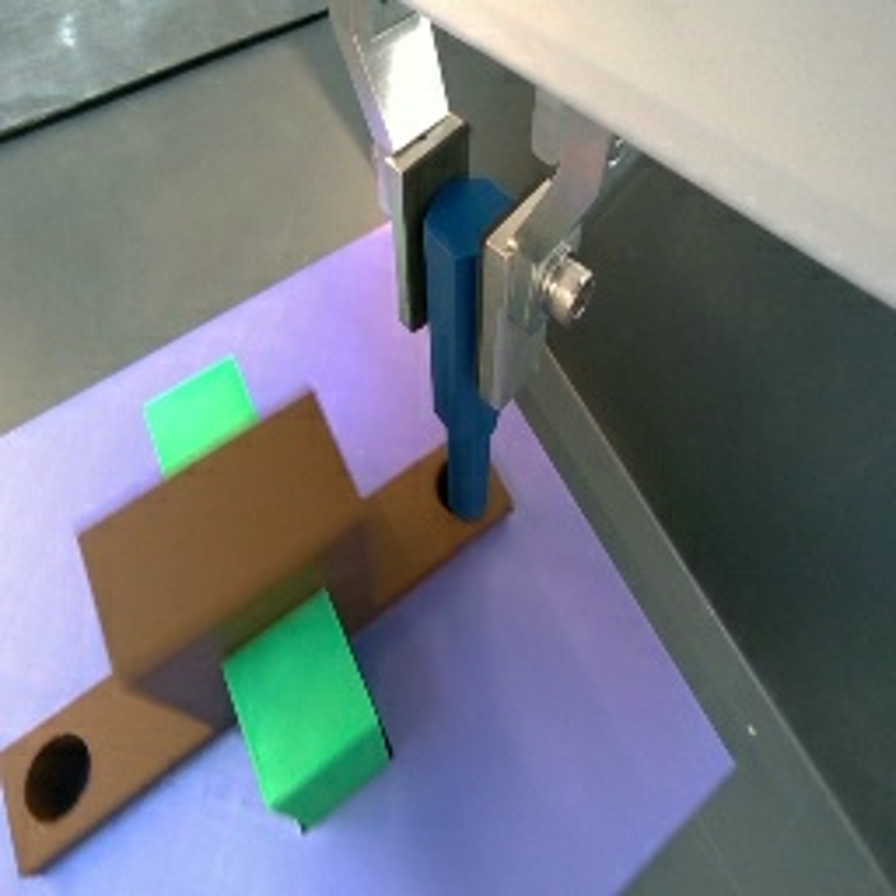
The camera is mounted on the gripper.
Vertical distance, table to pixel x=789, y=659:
0.018 meters.
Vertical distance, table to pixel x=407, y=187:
0.164 meters.
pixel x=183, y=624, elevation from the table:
0.131 meters.
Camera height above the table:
0.251 meters.
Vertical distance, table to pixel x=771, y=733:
0.000 meters.
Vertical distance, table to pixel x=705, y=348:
0.063 meters.
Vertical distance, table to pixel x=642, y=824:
0.054 meters.
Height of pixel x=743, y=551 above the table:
0.027 meters.
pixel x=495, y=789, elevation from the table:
0.053 meters.
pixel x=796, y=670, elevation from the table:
0.017 meters.
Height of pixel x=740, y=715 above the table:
0.000 meters.
